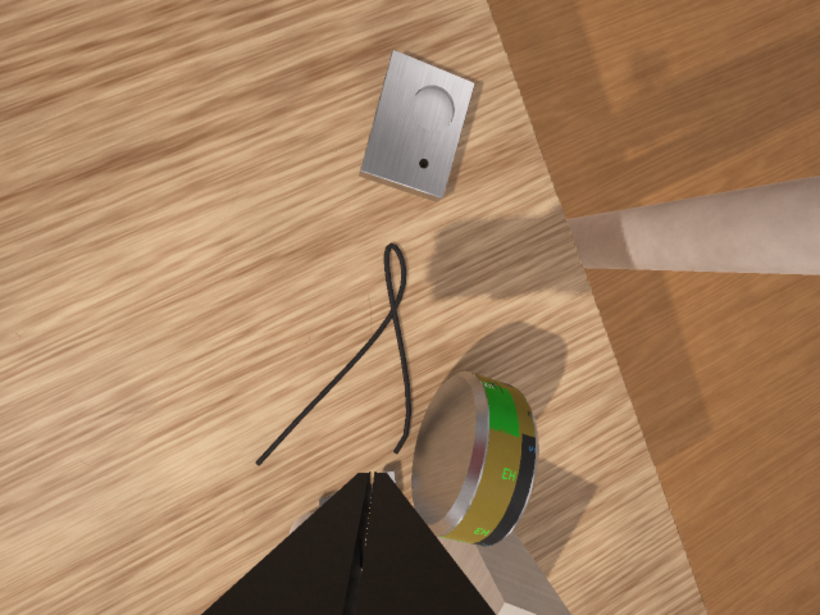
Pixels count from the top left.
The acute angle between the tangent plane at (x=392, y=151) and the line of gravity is 90 degrees.
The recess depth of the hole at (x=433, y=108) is 4 mm.
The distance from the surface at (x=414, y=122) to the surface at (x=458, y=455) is 177 mm.
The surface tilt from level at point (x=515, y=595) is 90 degrees.
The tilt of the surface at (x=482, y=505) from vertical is 83 degrees.
